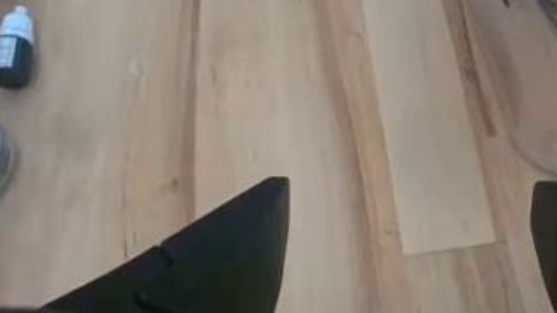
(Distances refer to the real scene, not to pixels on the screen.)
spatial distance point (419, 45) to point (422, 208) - 9 centimetres.
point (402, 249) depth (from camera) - 25 centimetres.
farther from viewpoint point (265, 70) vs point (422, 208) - Point (265, 70).
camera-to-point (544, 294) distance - 23 centimetres.
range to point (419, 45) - 29 centimetres.
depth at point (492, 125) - 26 centimetres.
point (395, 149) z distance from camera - 27 centimetres.
